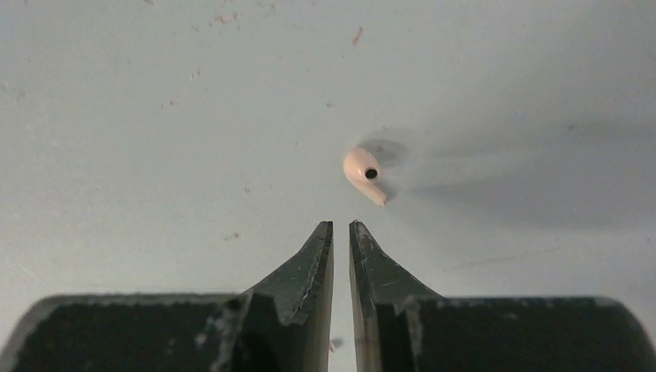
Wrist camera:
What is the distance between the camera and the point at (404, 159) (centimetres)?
17.5
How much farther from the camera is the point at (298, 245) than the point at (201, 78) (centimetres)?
3.0
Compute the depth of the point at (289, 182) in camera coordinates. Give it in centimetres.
17.9
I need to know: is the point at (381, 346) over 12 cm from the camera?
No
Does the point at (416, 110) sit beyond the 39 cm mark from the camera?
No
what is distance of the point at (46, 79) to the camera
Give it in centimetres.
16.1
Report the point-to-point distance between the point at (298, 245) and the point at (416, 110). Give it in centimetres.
8.7
